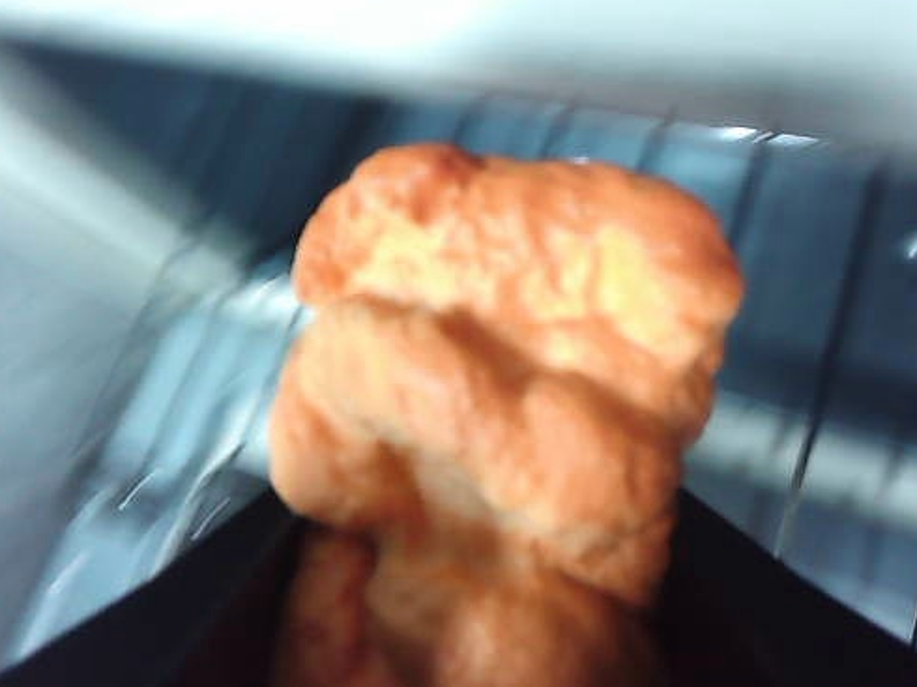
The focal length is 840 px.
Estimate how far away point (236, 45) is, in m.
0.131
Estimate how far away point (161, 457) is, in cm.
29.0
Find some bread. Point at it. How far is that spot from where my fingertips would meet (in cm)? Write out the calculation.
Where the fingertips would meet: at (476, 478), depth ≈ 12.3 cm
Bread: at (502, 431), depth ≈ 8.0 cm
Forward = object depth - fingertip depth = 8.0 - 12.3 = -4.3 cm
Right of the fingertips ≈ 0.2 cm
Down from the fingertips ≈ -1.5 cm
Straight-line distance = sqrt(forward^2 + right^2 + down^2) = sqrt((-4.3)^2 + 0.2^2 + (-1.5)^2) = 4.6 cm
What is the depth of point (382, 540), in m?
0.087
